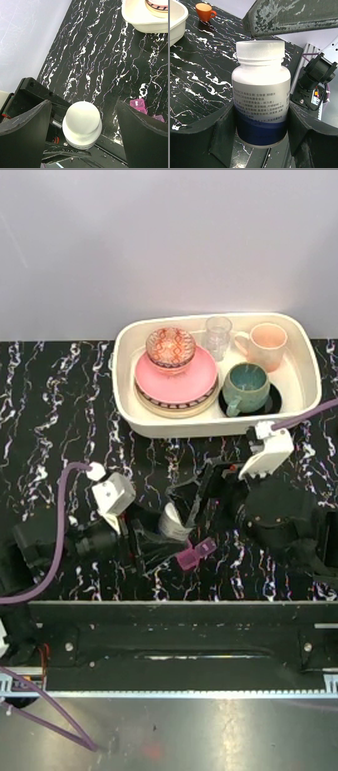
The z-distance from the camera to the cap at x=260, y=52 is 9 cm.
The z-distance from the camera to the white bottle at x=261, y=98 is 10 cm.
The z-distance from the camera to the point at x=190, y=94 is 40 cm.
